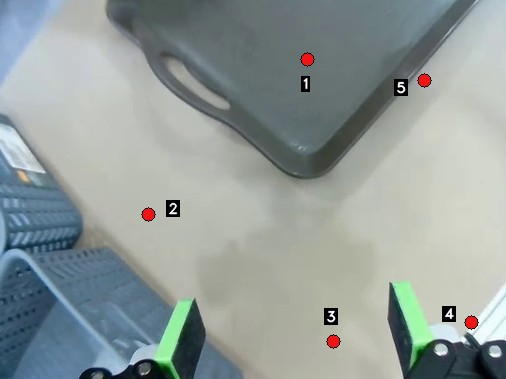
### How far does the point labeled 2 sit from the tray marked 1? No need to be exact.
209 mm

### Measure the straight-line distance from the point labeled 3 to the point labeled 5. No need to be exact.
267 mm

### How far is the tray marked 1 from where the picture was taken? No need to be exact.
299 mm

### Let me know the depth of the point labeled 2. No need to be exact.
318 mm

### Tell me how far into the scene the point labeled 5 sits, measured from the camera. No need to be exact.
290 mm

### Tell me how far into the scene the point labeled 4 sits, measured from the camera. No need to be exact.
282 mm

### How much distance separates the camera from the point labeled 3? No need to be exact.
297 mm

